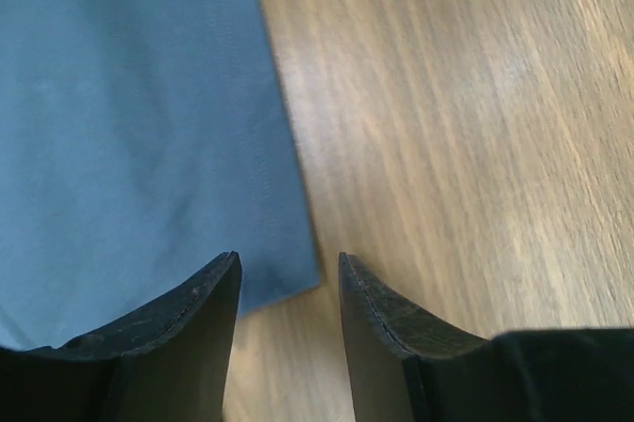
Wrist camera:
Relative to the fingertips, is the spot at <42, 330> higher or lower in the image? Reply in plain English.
The spot at <42, 330> is lower in the image.
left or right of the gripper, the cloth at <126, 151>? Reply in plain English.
For alignment with the cloth at <126, 151>, the direction of travel is left.
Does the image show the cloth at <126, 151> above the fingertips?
Yes.
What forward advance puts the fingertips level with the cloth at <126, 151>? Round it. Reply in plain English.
The cloth at <126, 151> lies ahead of the gripper tips, along the gripper axis, by 2 in.
